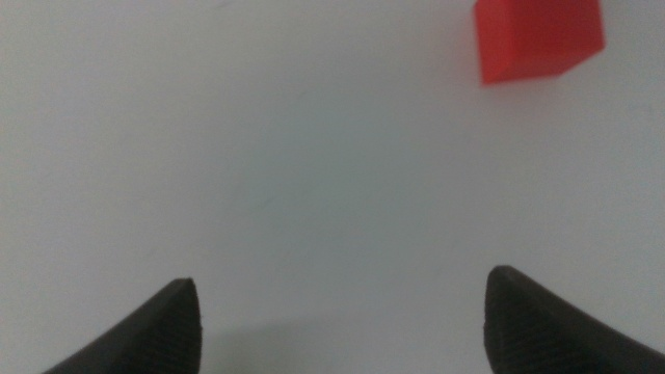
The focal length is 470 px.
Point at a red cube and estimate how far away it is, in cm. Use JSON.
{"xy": [538, 34], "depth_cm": 24.3}
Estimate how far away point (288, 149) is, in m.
0.291
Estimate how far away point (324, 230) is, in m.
0.288
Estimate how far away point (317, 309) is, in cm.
28.5
